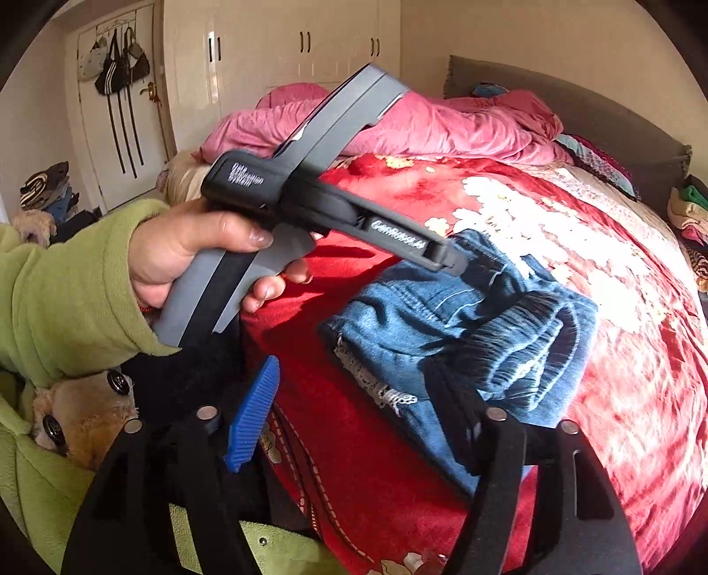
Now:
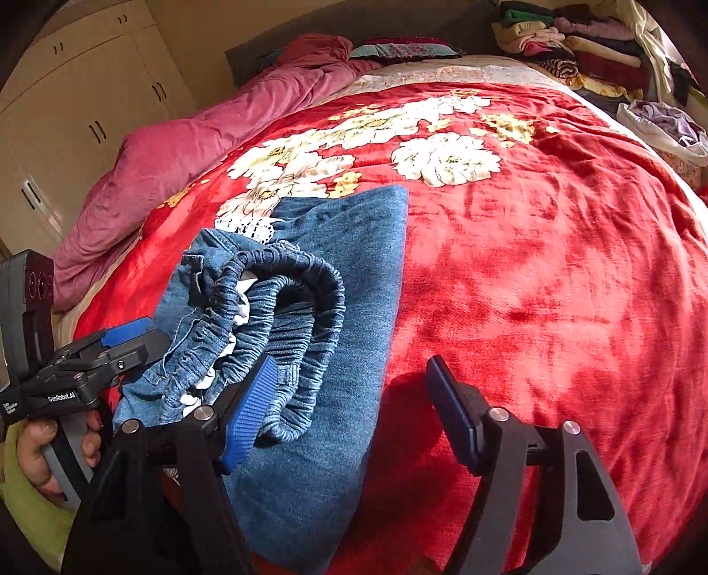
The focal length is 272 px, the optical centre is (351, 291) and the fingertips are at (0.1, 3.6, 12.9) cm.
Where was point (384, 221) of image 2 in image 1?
[591, 324]
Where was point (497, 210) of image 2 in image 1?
[629, 357]
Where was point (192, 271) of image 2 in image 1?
[480, 262]
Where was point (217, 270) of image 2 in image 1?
[521, 285]
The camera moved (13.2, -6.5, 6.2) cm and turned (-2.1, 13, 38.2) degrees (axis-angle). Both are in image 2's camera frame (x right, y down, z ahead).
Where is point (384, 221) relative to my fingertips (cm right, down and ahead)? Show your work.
Match in image 1: (591, 324)
Lens distortion: too large to triangulate
Estimated depth ≈ 16.1 cm
Right of the camera = (x − centre x) × depth ÷ focal length = (384 − 351) × 16.1 ÷ 272 = 2.0 cm
Down from the camera = (y − centre y) × depth ÷ focal length = (221 − 291) × 16.1 ÷ 272 = -4.1 cm
Offset = (right, down, depth) − fingertips = (2.0, -4.1, 16.1) − (0.1, 3.6, 12.9) = (1.9, -7.7, 3.2) cm
Would the fingertips close on that exact spot? no
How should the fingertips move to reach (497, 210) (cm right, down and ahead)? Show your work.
Match in image 1: (629, 357)
Lens distortion: too large to triangulate
Estimated depth ≈ 17.0 cm
Right of the camera ≈ 10.6 cm
Down from the camera ≈ -5.8 cm
Offset = (right, down, depth) − fingertips = (10.6, -5.8, 17.0) − (0.1, 3.6, 12.9) = (10.5, -9.4, 4.1) cm
Would the fingertips close on that exact spot? no
